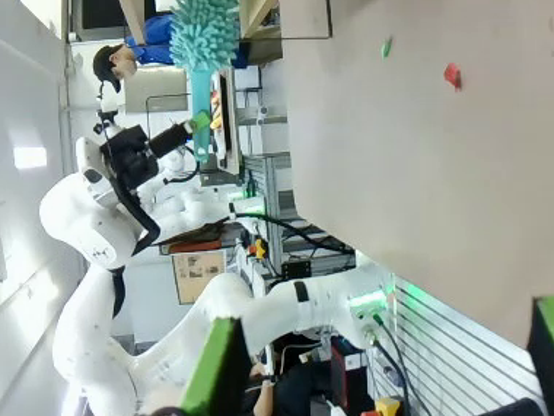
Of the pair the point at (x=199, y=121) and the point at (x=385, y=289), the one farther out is the point at (x=385, y=289).
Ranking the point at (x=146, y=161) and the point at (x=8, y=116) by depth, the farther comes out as the point at (x=8, y=116).
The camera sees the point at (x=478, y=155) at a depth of 50cm.
